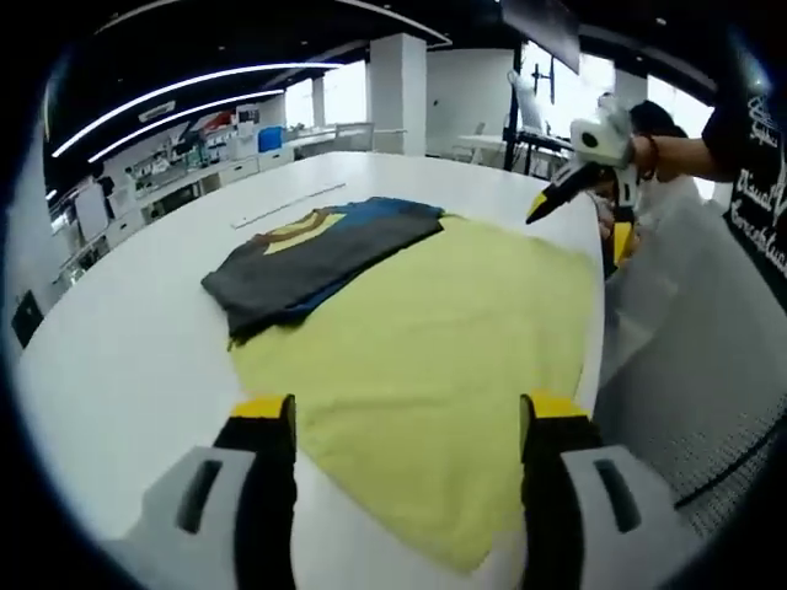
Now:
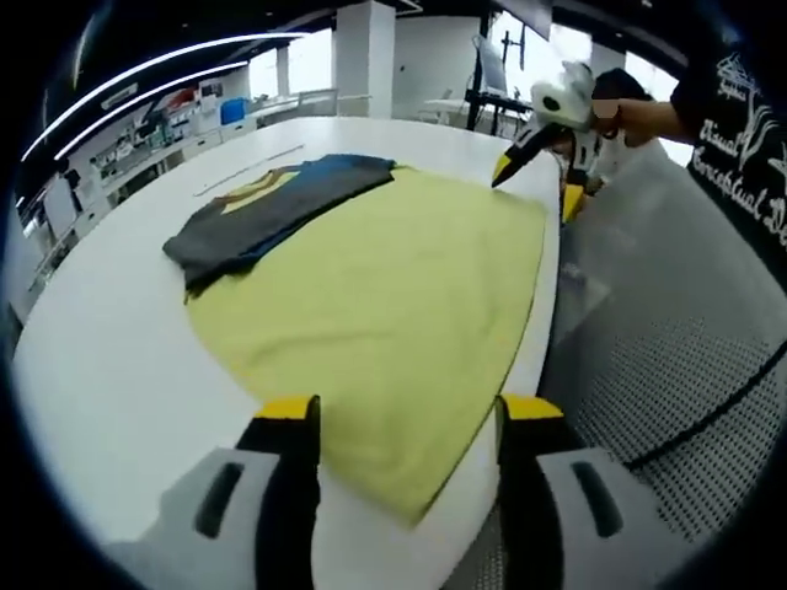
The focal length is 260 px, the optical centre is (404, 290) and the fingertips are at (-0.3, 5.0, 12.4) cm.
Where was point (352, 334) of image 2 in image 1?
[411, 401]
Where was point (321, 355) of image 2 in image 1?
[380, 422]
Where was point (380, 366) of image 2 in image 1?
[439, 434]
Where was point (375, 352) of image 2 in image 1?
[433, 420]
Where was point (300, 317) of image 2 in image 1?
[358, 381]
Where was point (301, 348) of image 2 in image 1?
[360, 413]
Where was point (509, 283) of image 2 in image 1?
[560, 347]
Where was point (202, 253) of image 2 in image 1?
[246, 298]
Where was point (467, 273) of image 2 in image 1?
[521, 337]
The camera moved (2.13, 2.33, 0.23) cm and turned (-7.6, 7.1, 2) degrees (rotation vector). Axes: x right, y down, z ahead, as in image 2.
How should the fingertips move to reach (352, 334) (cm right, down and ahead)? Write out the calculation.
Same point in image 1: (411, 401)
Lens distortion: too large to triangulate
Depth ≈ 16.7 cm
Right of the camera ≈ -3.5 cm
Down from the camera ≈ 2.9 cm
From the fingertips = (right, down, depth) - fingertips = (-3.5, 2.9, 16.7) - (-0.3, 5.0, 12.4) = (-3.2, -2.1, 4.3) cm
Between the fingers? no
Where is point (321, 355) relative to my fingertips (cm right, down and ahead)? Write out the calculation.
Same point in image 1: (380, 422)
Lens distortion: too large to triangulate
Depth ≈ 15.4 cm
Right of the camera ≈ -5.2 cm
Down from the camera ≈ 4.1 cm
From the fingertips = (right, down, depth) - fingertips = (-5.2, 4.1, 15.4) - (-0.3, 5.0, 12.4) = (-4.9, -0.9, 3.0) cm
Between the fingers? no
